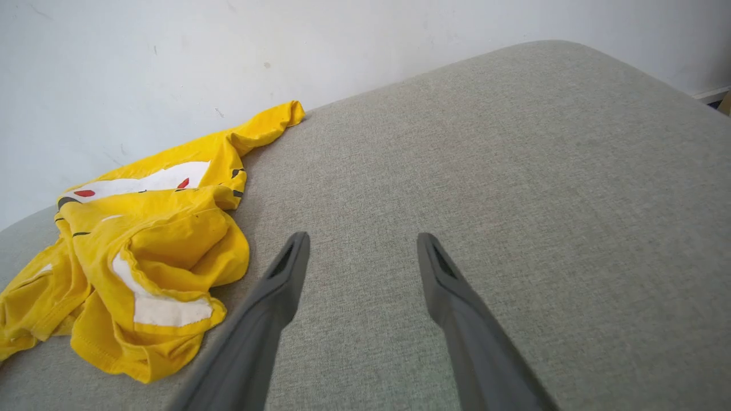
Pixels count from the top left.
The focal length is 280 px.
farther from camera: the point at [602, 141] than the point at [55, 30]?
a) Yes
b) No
b)
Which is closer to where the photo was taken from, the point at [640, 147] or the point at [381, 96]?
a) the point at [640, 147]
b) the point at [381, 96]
a)
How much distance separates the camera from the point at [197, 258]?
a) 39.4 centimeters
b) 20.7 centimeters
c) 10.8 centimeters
b)
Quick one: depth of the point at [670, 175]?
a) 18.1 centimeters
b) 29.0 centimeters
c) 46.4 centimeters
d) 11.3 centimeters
a)
